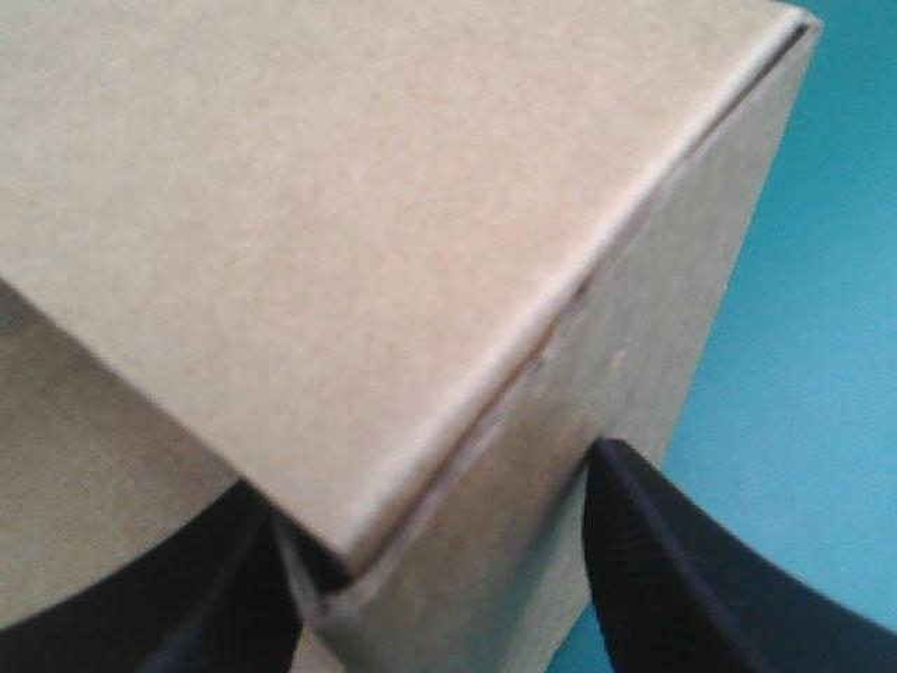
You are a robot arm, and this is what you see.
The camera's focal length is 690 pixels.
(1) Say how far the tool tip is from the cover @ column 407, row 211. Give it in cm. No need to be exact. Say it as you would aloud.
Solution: Six centimetres.
